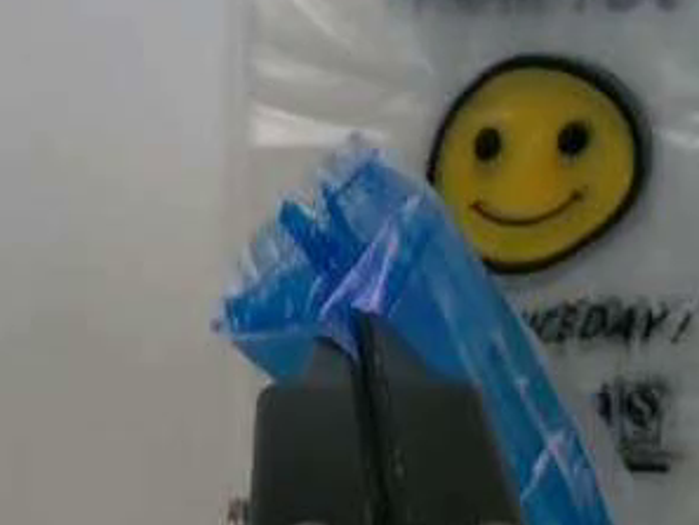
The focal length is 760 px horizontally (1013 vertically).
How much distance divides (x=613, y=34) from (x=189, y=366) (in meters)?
0.269

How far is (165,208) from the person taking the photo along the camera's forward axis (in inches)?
16.33

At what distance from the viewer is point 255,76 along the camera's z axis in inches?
15.34

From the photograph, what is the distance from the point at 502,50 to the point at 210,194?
0.544 ft

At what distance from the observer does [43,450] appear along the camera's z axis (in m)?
0.424

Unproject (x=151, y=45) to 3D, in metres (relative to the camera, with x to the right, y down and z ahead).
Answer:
(-0.103, -0.084, 0.398)

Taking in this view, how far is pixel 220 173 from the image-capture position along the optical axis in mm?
418

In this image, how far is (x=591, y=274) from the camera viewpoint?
0.453 meters

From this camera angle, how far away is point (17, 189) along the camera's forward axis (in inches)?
15.60

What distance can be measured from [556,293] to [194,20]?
23.1 cm

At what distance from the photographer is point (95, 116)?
1.308 feet

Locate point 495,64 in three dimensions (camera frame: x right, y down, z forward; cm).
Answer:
(7.6, -7.7, 41.6)

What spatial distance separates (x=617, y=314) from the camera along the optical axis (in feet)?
1.500

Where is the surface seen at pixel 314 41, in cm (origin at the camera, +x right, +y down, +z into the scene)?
(-1.8, -8.1, 38.7)

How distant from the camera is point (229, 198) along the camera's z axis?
42.1cm

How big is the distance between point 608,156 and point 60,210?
0.993 feet

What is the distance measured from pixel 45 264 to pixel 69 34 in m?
0.092

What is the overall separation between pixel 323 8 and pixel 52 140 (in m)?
0.150
